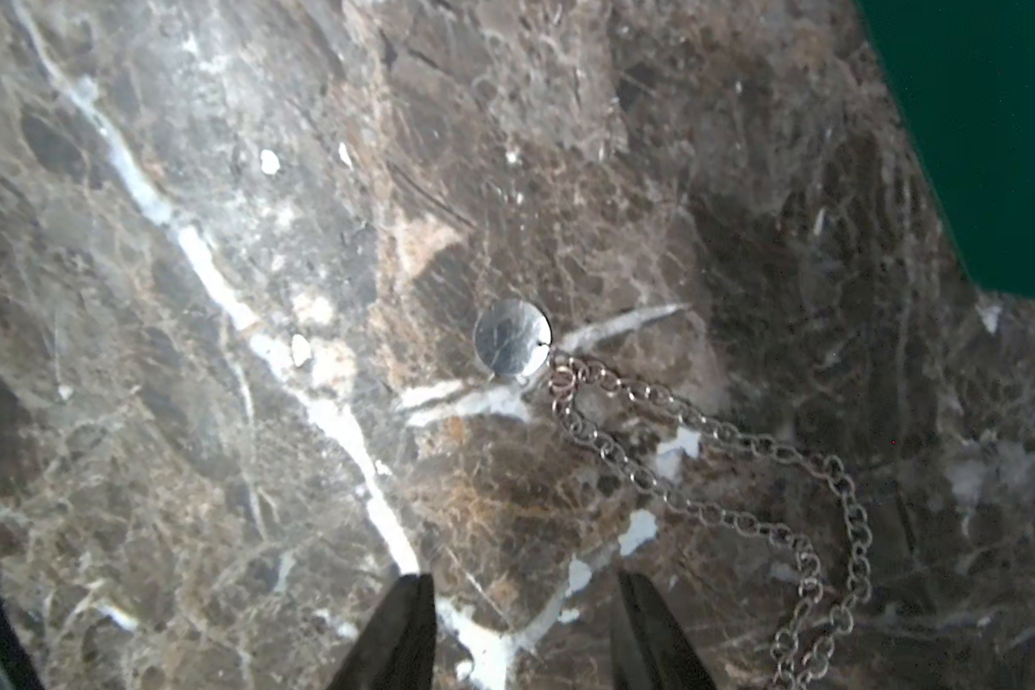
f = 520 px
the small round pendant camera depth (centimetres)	12.5
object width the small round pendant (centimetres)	1.8
